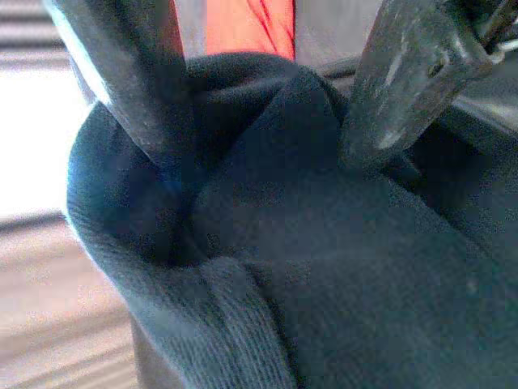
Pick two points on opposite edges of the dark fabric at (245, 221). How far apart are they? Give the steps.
Actual span ~ 9.3 cm
Opposite edges: (71, 221), (445, 221)
Span in the image = 445 - 71 = 374 px
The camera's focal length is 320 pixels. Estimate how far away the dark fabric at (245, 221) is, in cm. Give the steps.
Distance = focal length * actual span / span in the image = 320 * 9.3 / 374 = 8.0 cm
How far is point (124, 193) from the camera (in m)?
0.082
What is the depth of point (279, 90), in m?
0.107
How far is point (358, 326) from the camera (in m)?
0.069
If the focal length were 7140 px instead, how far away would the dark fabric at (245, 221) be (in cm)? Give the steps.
Distance = focal length * actual span / span in the image = 7140 * 9.3 / 374 = 177.5 cm
